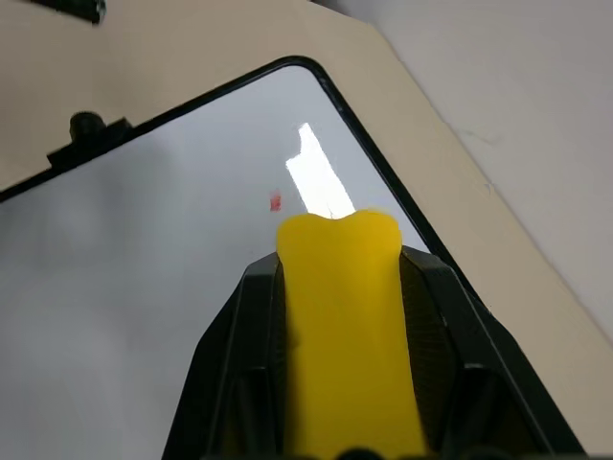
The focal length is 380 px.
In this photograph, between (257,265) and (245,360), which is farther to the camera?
(257,265)

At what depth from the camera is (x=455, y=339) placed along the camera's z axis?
0.064 m

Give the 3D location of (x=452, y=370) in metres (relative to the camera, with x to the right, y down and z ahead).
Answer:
(0.025, 0.023, 0.062)

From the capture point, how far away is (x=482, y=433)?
0.062m

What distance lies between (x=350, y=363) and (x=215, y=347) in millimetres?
30

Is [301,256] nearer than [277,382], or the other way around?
[277,382]

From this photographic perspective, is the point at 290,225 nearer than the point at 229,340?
No

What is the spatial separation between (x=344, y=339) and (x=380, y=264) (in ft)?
0.067

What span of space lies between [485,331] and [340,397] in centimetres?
3.2

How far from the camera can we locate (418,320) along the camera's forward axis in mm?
78

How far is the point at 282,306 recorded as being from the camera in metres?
0.082

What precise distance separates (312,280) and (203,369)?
0.117ft

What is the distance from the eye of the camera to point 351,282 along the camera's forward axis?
0.090 m

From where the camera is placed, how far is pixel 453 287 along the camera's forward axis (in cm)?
7.5

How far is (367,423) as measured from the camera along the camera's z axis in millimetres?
75

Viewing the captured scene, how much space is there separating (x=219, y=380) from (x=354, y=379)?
3.1 centimetres

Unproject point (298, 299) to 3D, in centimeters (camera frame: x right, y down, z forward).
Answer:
(-0.1, 1.6, 8.9)

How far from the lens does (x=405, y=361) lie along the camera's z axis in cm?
8.0

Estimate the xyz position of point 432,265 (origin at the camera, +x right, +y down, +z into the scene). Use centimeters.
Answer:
(2.9, 0.8, 8.3)

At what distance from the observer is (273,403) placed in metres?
0.065
